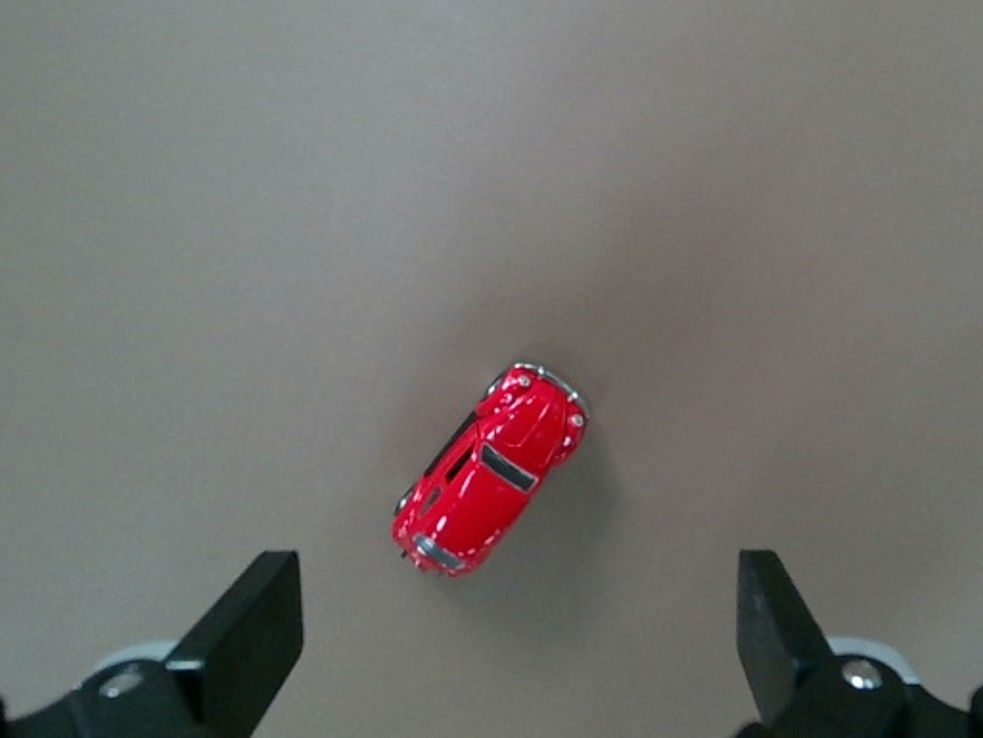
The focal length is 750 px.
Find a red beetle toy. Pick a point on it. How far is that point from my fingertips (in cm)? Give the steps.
Where the fingertips would meet: pixel (520, 567), depth ~ 16.4 cm
Red beetle toy: pixel (520, 432), depth ~ 32.3 cm
Ahead = object depth - fingertip depth = 32.3 - 16.4 = 15.9 cm
Right of the fingertips ~ -1.0 cm
Down from the fingertips ~ 0.1 cm
Straight-line distance = sqrt(ahead**2 + right**2 + down**2) = sqrt(15.9**2 + (-1.0)**2 + 0.1**2) = 15.9 cm
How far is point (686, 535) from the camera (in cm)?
37.7
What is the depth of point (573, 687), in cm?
38.5
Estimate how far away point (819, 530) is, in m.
0.383
